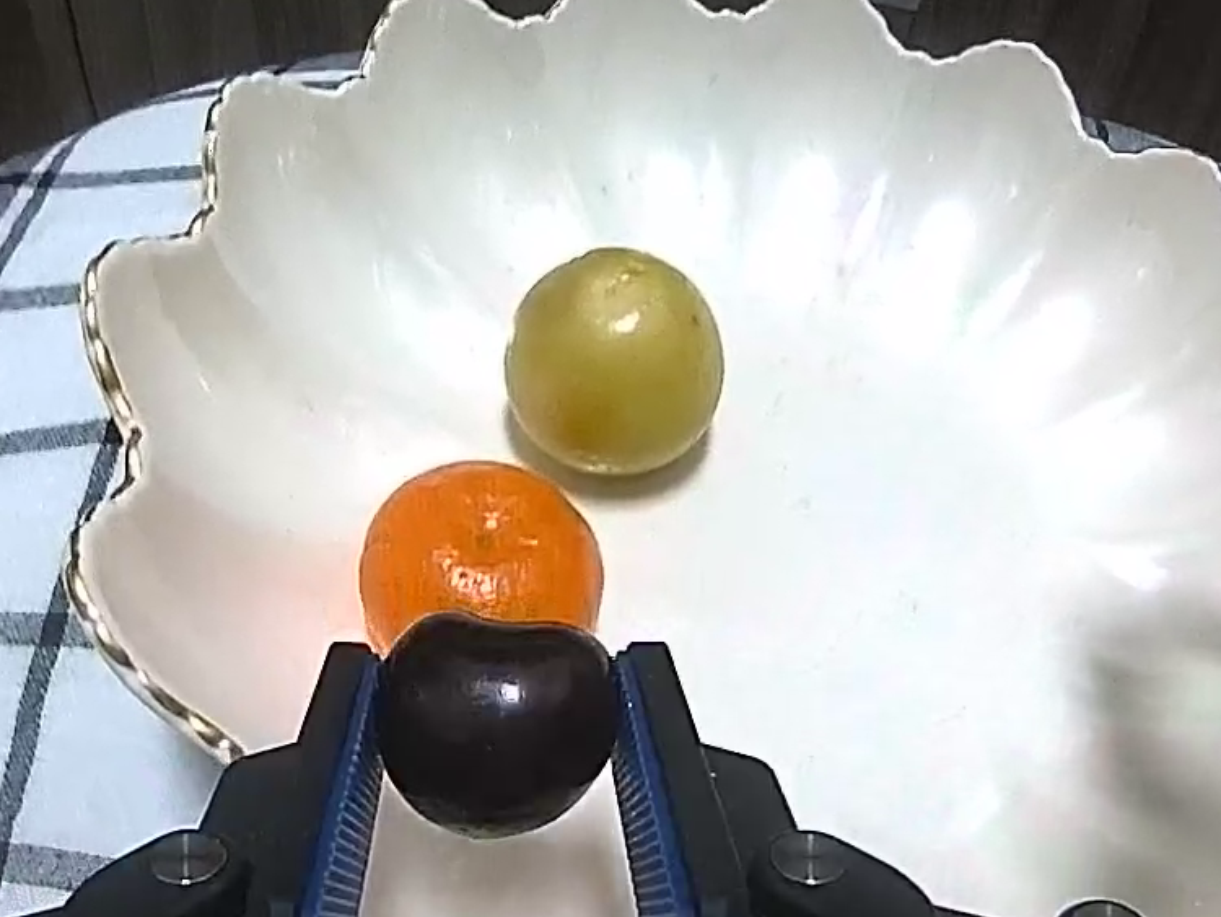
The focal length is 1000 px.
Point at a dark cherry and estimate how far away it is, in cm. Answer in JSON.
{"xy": [494, 723], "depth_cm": 10.6}
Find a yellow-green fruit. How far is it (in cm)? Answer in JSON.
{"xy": [611, 349], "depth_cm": 19.7}
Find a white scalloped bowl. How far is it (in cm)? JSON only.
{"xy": [992, 548], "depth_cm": 21.5}
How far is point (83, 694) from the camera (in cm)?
18.9
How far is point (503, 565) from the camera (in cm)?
16.9
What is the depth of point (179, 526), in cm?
15.9
